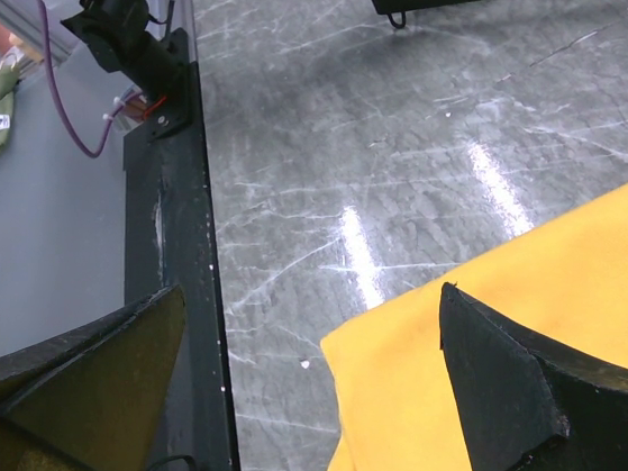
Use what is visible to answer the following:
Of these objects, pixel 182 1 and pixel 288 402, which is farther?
pixel 182 1

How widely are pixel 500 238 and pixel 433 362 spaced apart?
0.347 ft

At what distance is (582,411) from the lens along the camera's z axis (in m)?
0.063

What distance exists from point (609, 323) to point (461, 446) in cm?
11.0

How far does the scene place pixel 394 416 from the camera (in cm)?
27.9

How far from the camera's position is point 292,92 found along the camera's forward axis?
1.615 ft

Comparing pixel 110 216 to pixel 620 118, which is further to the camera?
pixel 110 216

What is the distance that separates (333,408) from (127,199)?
14.70 inches

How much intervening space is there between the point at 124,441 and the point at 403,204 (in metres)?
0.299

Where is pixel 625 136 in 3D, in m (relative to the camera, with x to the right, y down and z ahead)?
(0.221, -0.070, 0.306)

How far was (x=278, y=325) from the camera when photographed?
378 mm

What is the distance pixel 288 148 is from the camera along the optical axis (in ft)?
1.507

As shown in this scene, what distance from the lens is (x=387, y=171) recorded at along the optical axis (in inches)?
15.35

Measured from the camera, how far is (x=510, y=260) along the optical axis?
0.277 metres

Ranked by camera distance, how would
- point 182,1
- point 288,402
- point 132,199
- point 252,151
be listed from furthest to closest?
point 182,1 → point 132,199 → point 252,151 → point 288,402

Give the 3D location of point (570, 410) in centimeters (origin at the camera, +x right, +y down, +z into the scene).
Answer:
(3.9, 2.7, 6.6)

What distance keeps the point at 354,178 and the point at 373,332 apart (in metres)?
0.155

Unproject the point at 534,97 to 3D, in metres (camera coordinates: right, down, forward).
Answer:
(0.178, -0.112, 0.352)

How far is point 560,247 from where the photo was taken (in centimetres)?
26.5

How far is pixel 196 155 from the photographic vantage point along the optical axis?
1.721 feet

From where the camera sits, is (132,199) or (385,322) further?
(132,199)

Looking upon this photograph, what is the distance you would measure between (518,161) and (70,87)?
0.746 meters

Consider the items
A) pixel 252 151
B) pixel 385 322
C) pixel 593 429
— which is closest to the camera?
pixel 593 429
